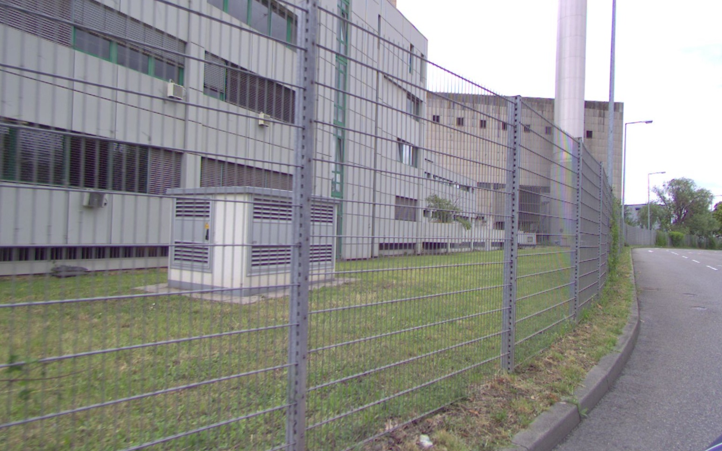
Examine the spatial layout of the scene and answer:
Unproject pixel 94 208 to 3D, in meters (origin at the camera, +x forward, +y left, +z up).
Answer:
(14.13, 8.29, 0.50)

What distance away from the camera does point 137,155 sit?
51.7 feet

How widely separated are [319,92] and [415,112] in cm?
91

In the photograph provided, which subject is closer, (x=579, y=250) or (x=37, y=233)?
(x=579, y=250)

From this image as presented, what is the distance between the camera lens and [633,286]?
1109 centimetres

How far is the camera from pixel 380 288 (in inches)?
354

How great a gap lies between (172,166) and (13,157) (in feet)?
16.8

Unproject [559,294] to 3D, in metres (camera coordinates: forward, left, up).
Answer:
(8.73, -3.64, -1.22)

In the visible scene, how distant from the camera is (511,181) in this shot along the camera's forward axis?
4.32 metres

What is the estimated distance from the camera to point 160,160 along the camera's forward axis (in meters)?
16.3

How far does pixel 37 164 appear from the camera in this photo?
12.8 meters

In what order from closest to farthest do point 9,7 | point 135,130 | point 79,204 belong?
point 9,7, point 79,204, point 135,130

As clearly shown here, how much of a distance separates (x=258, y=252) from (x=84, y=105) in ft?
31.7

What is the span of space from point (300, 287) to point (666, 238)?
291 feet

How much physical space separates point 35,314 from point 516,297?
7.44 m

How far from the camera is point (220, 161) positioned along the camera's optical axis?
18.7 m

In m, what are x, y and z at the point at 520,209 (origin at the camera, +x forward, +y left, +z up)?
(4.39, -1.48, 0.14)

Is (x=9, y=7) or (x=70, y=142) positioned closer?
(x=9, y=7)

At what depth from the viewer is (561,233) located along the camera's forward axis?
5.55 meters

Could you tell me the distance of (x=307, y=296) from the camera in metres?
7.72

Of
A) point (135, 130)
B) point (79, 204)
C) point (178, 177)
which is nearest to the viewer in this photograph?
point (79, 204)

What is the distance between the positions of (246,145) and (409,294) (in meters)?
13.8
